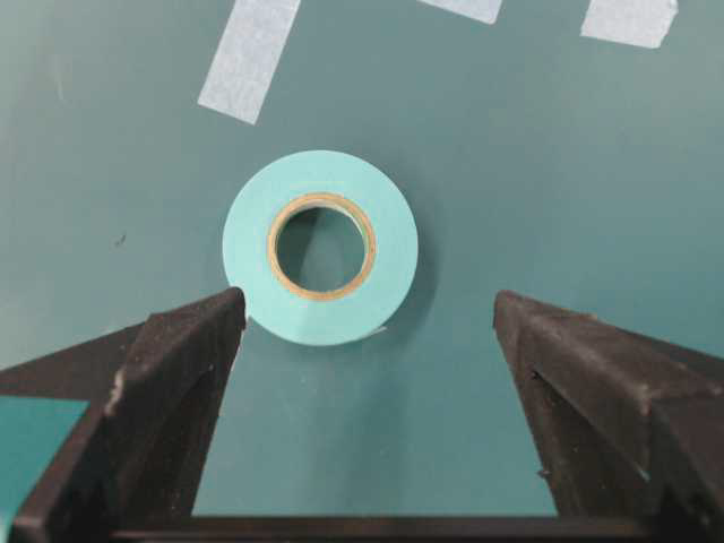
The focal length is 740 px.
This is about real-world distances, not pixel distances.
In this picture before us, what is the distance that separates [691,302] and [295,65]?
0.138 m

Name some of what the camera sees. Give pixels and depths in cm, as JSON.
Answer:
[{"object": "tape", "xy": [321, 248], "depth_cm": 21.5}]

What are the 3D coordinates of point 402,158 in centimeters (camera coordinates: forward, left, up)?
(21.8, -1.3, 3.7)

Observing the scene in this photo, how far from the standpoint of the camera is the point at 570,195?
22.0 centimetres

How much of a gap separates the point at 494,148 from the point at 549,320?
10.5 cm

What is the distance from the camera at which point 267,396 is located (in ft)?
0.692

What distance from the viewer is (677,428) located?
84mm

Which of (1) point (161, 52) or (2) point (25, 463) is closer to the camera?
(2) point (25, 463)

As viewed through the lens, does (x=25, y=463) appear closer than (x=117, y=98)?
Yes

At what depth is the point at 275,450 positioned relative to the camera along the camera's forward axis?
21.0 centimetres

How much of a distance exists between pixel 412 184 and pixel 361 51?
1.70 inches

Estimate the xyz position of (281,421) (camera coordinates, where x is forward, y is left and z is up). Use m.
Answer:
(0.211, 0.022, -0.040)

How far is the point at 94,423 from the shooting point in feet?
0.273

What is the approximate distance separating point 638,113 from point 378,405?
0.387ft

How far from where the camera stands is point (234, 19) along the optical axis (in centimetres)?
21.9

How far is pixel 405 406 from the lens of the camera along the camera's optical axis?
213 mm

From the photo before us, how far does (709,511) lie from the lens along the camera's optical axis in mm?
78
